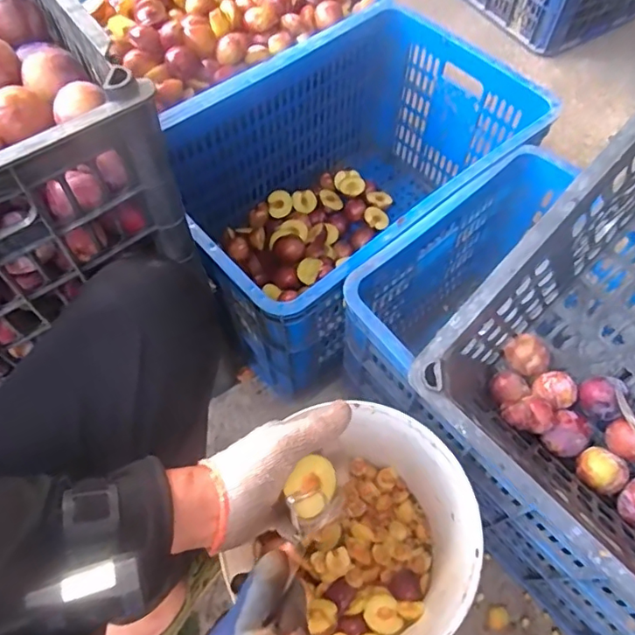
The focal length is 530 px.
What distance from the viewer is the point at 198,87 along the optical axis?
784 millimetres

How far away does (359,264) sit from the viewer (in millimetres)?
619

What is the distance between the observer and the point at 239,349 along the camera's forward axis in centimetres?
86.8

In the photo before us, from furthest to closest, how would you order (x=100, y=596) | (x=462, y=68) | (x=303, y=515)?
(x=462, y=68), (x=303, y=515), (x=100, y=596)

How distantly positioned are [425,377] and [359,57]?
642 millimetres

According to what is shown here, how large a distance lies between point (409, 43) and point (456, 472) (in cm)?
68.6

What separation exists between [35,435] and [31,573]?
10.0 centimetres

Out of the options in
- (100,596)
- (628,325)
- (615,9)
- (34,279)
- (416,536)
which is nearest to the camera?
(100,596)

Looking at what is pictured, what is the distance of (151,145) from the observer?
0.431 meters

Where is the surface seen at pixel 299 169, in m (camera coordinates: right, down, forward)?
(-0.034, -0.283, 1.010)

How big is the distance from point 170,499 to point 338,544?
0.350 m

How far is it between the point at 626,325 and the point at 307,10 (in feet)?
2.224

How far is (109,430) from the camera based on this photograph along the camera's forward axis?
40.4 cm

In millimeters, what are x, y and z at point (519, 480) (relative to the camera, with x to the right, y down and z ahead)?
(165, 133, 431)

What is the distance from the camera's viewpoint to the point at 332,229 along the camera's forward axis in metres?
0.979

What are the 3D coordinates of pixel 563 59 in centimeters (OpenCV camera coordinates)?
(58.6, -61.6, 126.8)

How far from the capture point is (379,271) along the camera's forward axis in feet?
2.065

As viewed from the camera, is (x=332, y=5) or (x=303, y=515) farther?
(x=332, y=5)

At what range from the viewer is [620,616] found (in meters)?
0.541

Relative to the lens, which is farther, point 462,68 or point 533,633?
point 462,68

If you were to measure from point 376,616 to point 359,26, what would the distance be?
838mm

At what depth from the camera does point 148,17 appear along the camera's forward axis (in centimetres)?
81.3

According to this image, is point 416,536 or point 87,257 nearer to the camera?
point 87,257
